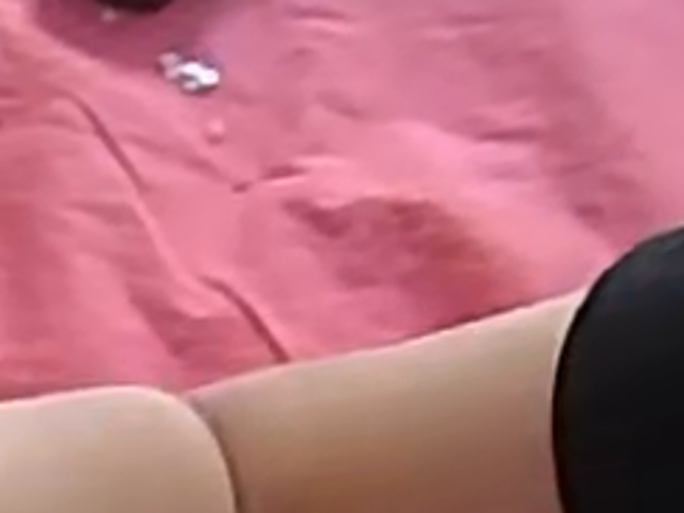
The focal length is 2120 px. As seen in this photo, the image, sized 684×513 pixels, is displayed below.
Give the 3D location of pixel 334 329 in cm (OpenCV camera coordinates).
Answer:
(-0.2, 1.5, 45.4)

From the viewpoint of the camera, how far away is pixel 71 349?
44.8 centimetres

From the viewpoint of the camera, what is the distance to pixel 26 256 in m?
0.465

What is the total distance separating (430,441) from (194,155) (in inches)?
7.09

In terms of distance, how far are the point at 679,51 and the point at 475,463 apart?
0.225 m

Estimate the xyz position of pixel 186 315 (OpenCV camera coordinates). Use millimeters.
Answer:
(-33, 13, 453)

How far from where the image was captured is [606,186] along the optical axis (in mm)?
484

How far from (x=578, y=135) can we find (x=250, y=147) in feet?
0.248

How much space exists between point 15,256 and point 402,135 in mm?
96

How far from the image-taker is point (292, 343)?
452 mm

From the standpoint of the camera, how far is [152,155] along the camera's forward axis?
1.594 feet

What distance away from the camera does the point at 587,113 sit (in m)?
0.503

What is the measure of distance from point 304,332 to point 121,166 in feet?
0.203

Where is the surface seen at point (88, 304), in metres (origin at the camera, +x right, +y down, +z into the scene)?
(-0.055, 0.010, 0.456)

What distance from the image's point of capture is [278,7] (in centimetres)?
53.0

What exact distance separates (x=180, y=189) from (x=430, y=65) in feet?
0.249

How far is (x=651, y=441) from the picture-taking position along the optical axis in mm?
334

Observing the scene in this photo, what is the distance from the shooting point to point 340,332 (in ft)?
1.491
